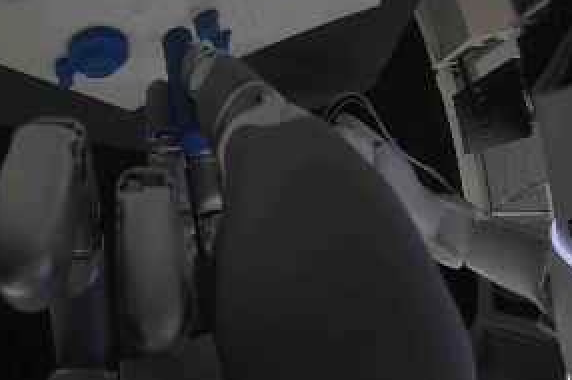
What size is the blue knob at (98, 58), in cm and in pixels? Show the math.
Actual span ~ 4.4 cm
Endpoints: (98, 27), (98, 79)
Span in pixels = 79 - 27 = 52 px
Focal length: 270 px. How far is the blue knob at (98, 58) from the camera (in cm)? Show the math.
Distance from the camera = focal length * actual span / span in pixels = 270 * 4.4 / 52 = 22.8 cm
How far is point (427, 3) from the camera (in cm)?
115.6
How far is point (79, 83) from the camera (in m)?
0.265
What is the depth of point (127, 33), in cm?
22.7
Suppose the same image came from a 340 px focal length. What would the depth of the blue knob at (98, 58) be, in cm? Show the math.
Distance from the camera = focal length * actual span / span in pixels = 340 * 4.4 / 52 = 28.8 cm
